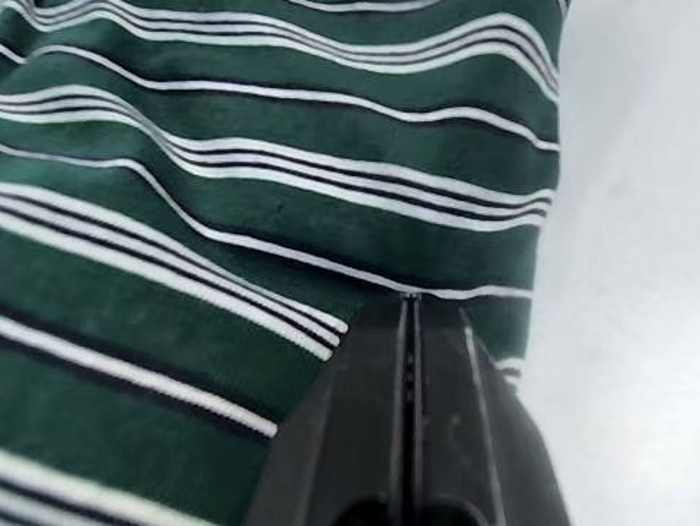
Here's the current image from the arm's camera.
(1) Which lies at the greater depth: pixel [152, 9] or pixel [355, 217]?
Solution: pixel [152, 9]
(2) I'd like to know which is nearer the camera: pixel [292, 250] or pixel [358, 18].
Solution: pixel [292, 250]
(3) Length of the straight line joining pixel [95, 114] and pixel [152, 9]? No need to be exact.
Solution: 48 millimeters
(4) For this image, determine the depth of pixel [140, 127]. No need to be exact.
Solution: 134 millimeters
